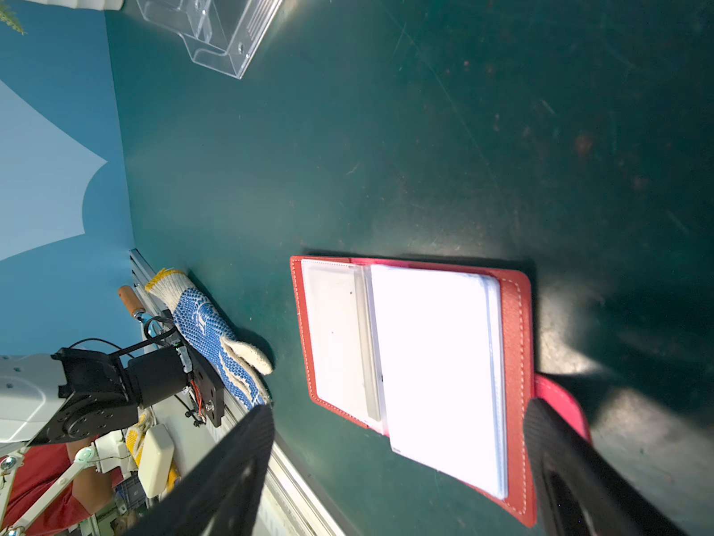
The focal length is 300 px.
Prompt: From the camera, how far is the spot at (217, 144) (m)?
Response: approximately 0.278 meters

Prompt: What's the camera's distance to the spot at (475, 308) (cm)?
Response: approximately 12.1 centimeters

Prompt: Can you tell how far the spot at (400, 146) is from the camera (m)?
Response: approximately 0.142 meters

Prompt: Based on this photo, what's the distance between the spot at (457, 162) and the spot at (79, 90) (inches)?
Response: approximately 24.9 inches

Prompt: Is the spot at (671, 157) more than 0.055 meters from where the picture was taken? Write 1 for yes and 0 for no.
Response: 1

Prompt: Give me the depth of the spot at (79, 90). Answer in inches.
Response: approximately 19.4 inches

